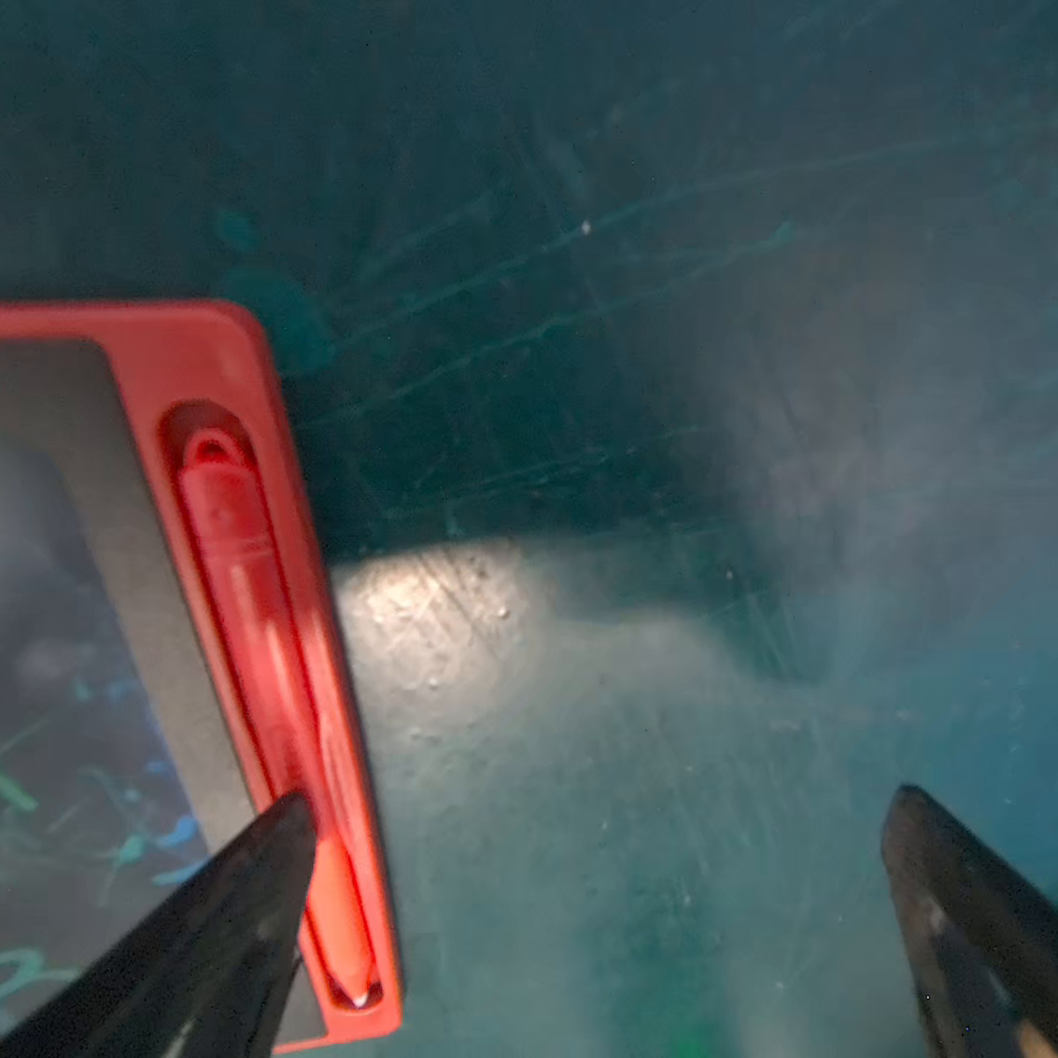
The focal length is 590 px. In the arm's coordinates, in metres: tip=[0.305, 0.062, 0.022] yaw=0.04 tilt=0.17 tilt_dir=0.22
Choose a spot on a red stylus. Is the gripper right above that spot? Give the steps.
Red stylus: at (280, 694)
Where the gripper would land: (576, 763)
Error right in the picture ≈ -0.045 m
Error up in the picture ≈ 0.024 m
Picture right, in the arm's axes = (cos(yaw), sin(yaw)) = (cos(0.04), sin(0.04)) = (0.999, 0.040)
Picture up, in the arm's axes = (-sin(yaw), cos(yaw)) = (-0.040, 0.999)
Move = error right × picture right + error up × picture up = -0.045 × (0.999, 0.040) + 0.024 × (-0.040, 0.999) = (-0.046, 0.022) m
Target = tip + move = (0.305, 0.062) + (-0.046, 0.022) = (0.259, 0.084) m
Distance to move = √((-0.046)² + 0.022²) = 0.051 m
Lined up (within 0.02 m)? 0.051 ≥ 0.02, so no
